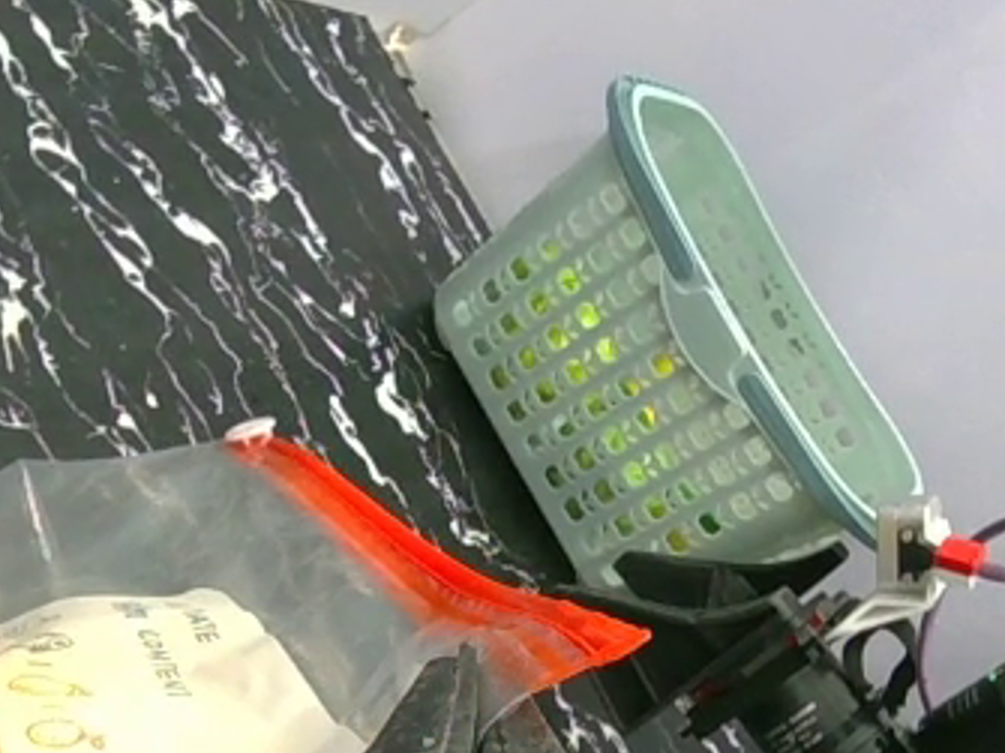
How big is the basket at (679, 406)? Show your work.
Physical span ≈ 23.0 cm
Opposite edges: (553, 187), (772, 559)
Span in pixels = √((772 - 553)² + (559 - 187)²) = 432 px
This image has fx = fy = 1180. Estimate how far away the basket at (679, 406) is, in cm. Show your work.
Distance from the camera = focal length · physical span / span in pixels = 1180 · 23.0 / 432 = 62.8 cm
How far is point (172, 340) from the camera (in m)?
0.520
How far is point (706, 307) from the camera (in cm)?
58.8
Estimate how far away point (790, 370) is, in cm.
76.3
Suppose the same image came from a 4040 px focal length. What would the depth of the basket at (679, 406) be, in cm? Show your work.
Distance from the camera = focal length · physical span / span in pixels = 4040 · 23.0 / 432 = 215.1 cm
